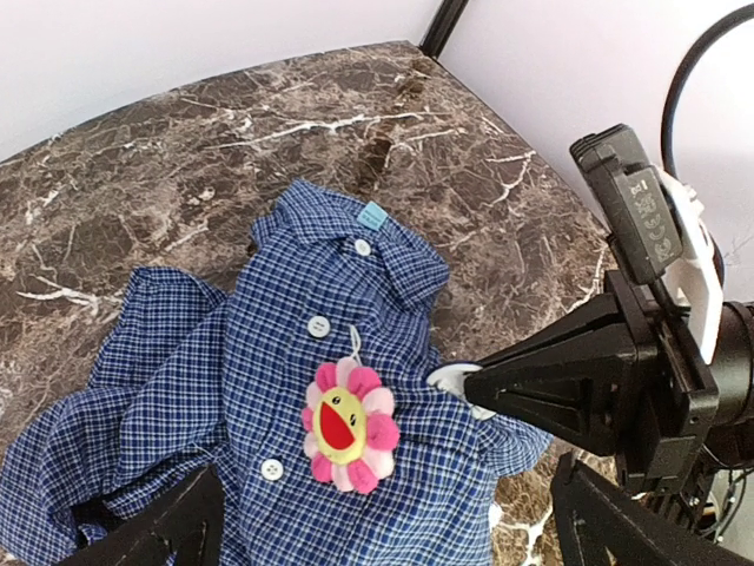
- To push the cloth at <203, 374> aside, should the gripper travel along the left or right part of the frame?
- Left
- Between saying the cloth at <203, 374> is on the photo's right and saying it is on the photo's left, which is accurate, the first or the second?
- The second
